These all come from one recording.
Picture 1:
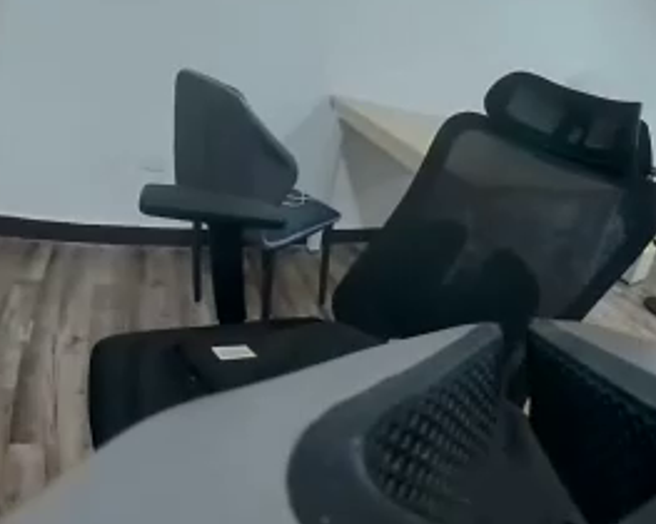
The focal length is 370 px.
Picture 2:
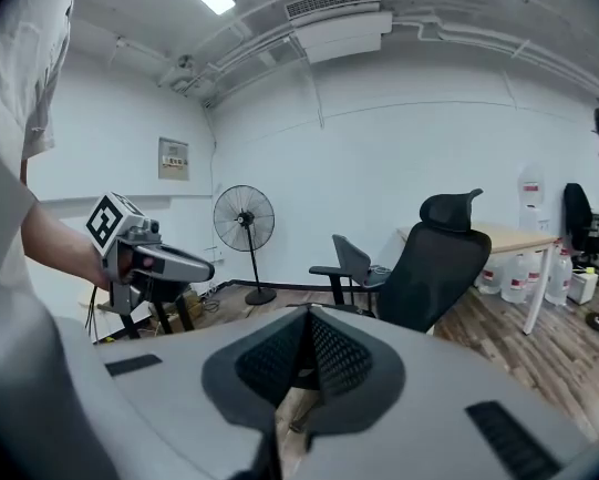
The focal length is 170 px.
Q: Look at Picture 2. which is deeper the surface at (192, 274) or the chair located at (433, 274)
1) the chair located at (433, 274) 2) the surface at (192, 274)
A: 1)
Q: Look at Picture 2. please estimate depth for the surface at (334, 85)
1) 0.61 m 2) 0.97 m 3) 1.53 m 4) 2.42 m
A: 3)
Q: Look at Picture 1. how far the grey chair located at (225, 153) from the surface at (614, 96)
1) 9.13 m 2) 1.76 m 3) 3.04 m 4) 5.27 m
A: 3)
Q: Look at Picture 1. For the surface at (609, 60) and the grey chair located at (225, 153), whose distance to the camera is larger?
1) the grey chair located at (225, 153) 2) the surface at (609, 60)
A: 2)
